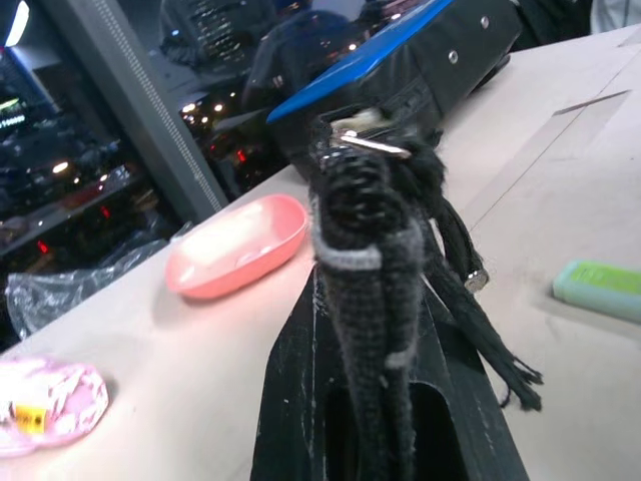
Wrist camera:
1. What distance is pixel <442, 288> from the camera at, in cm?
7.3 cm
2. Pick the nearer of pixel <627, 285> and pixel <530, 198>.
pixel <627, 285>
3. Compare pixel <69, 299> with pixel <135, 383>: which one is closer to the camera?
pixel <135, 383>
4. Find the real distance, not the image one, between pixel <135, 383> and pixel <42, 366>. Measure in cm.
6.6 cm
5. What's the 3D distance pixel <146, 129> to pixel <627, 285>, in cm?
75.9 cm
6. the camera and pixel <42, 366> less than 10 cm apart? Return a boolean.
false
